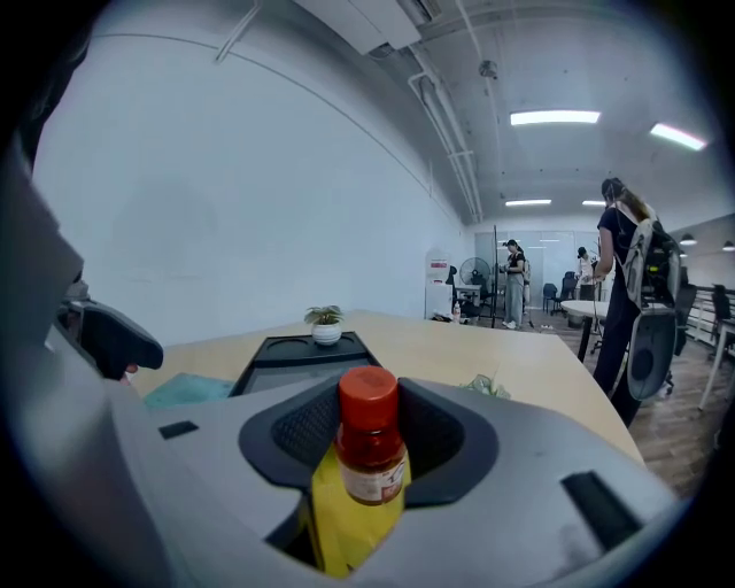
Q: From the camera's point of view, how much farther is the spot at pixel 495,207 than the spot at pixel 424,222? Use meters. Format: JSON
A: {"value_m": 2.07}
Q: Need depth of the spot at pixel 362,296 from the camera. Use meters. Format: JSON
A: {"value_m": 1.20}
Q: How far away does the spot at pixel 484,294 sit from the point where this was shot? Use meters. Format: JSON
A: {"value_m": 4.15}
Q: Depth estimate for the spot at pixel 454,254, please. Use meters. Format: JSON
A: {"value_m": 3.56}
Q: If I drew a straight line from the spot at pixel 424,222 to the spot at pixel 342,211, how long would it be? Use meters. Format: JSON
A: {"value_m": 1.47}
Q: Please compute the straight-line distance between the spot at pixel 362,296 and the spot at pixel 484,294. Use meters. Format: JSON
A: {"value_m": 4.33}
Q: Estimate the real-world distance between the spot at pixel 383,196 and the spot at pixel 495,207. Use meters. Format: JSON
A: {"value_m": 4.94}
